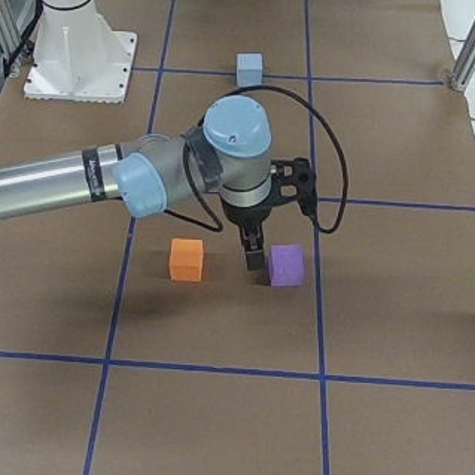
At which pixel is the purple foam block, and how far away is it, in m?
(286, 261), 1.072 m
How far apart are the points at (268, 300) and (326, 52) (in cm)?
77.4
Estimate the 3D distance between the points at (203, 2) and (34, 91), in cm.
58.7
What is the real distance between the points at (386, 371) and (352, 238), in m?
0.288
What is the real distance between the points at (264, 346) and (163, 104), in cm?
67.5
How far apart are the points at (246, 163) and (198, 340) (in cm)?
49.8
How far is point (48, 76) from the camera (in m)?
1.438
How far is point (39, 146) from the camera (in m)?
1.318
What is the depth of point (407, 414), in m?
0.965
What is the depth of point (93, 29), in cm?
134.7
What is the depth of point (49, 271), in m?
1.125
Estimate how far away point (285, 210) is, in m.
1.217
